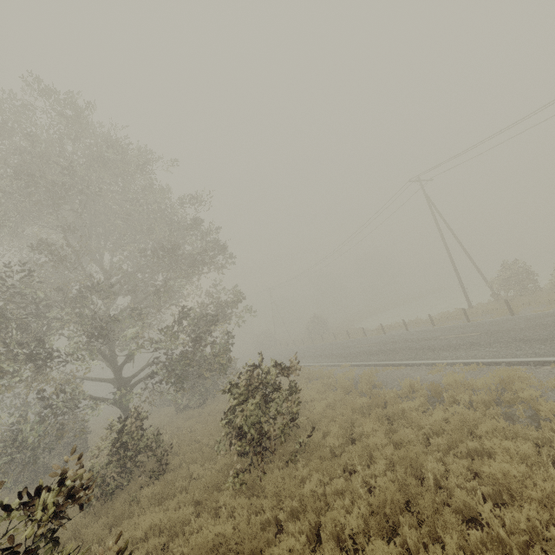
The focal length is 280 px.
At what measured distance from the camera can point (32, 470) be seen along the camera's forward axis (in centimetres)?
1385

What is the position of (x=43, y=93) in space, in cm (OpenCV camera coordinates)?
(-1059, -835, 1258)

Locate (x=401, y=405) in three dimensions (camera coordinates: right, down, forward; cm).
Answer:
(380, 391, 848)

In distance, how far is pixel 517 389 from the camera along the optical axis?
7.14 m

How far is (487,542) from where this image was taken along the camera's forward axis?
365 centimetres

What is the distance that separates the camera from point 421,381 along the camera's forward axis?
36.0ft

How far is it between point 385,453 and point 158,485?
7.01m

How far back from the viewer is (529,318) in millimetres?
13742

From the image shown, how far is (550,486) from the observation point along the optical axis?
400 centimetres

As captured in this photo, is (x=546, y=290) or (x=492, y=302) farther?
(x=492, y=302)

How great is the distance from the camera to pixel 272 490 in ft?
21.2

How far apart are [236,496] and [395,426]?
15.8ft

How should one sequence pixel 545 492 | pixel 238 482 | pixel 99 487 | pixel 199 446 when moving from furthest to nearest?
pixel 199 446 → pixel 99 487 → pixel 238 482 → pixel 545 492

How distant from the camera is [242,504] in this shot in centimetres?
649

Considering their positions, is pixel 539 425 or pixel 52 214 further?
pixel 52 214

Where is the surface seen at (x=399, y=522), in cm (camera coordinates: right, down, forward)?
(216, 435, 493)

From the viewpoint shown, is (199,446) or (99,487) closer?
(99,487)

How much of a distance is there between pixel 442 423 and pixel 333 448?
9.83 ft

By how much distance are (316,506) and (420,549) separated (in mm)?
2329

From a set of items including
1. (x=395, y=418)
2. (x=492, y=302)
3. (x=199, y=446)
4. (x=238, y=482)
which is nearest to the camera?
(x=238, y=482)

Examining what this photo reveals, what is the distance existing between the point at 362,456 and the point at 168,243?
14054mm
